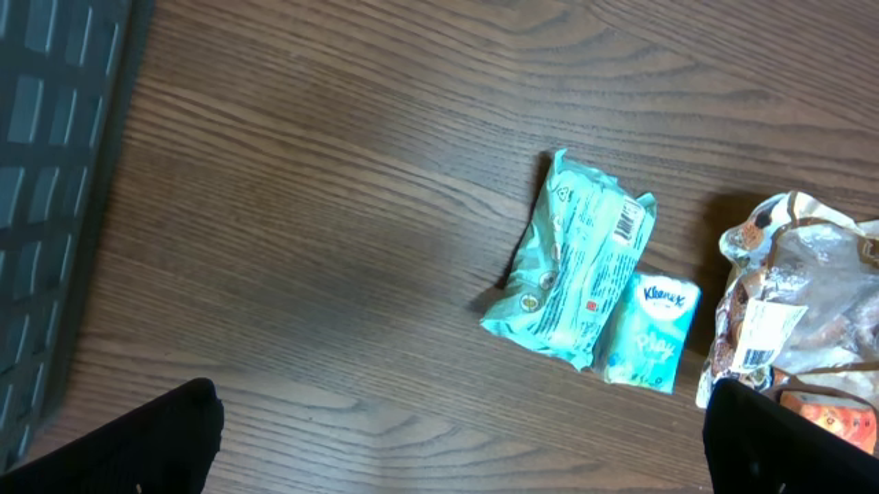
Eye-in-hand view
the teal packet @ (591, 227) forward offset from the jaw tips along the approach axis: 18.0 centimetres.
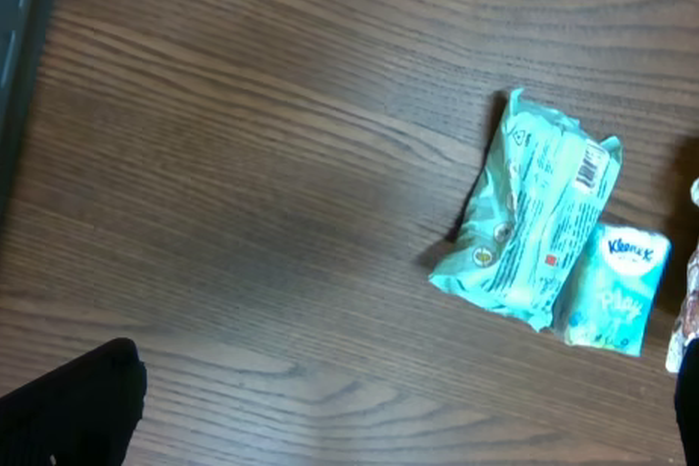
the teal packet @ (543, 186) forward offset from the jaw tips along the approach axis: 17.7 centimetres.
